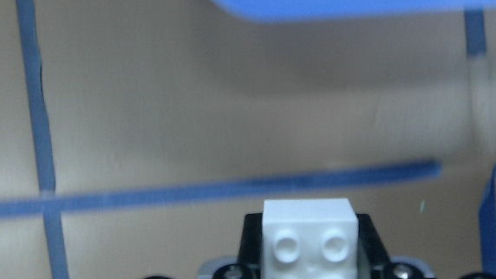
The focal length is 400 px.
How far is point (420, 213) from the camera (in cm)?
21.9
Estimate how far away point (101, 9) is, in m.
0.22
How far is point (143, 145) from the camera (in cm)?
22.2
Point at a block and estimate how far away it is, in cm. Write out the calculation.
Pixel: (310, 234)
Opposite edges: (263, 247), (356, 247)
Size in the image = 356 - 263 = 93 px
True size ≈ 3.1 cm
Distance from the camera = focal length · true size / size in the image = 400 · 3.1 / 93 = 13.3 cm
